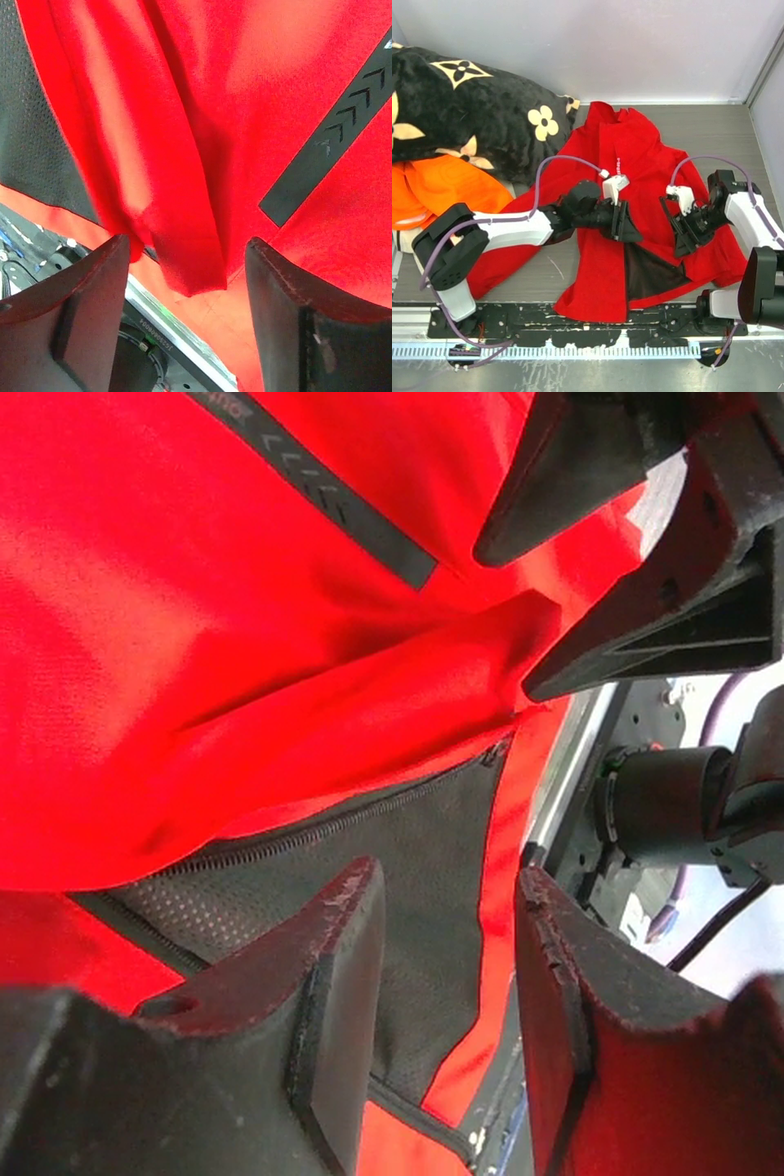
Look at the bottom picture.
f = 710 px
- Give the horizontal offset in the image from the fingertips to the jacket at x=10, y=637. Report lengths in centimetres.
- Left: 10.6 centimetres
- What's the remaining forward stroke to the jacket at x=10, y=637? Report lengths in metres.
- 0.056 metres
